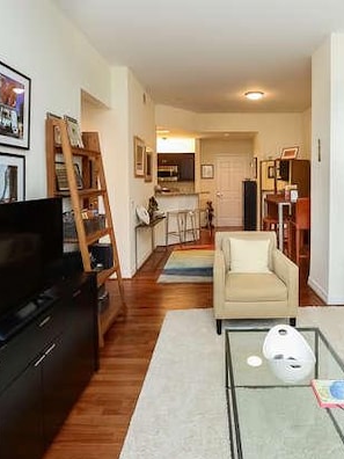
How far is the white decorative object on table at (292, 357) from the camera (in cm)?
234.8
